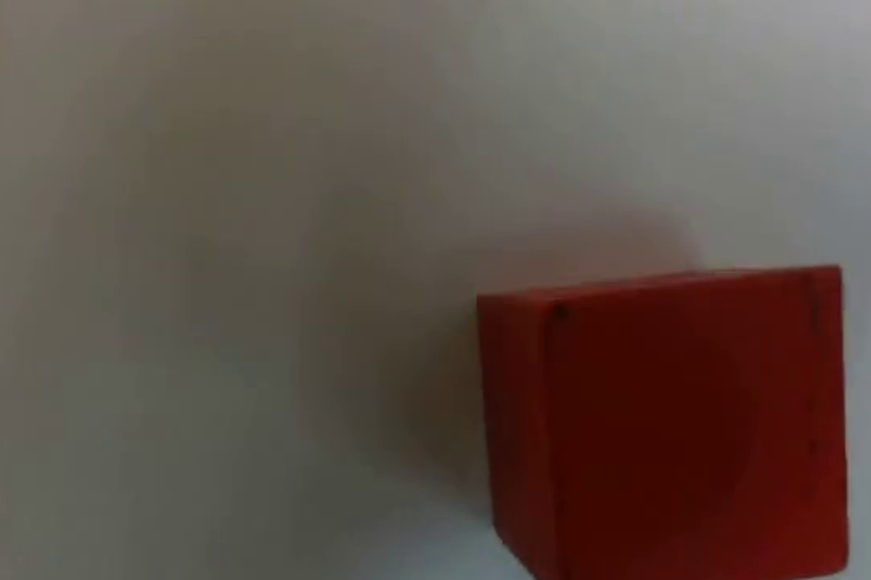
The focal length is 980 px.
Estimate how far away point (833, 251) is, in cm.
21.0
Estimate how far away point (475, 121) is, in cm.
19.8
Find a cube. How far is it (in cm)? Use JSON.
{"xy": [666, 437], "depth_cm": 15.7}
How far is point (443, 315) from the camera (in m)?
0.202
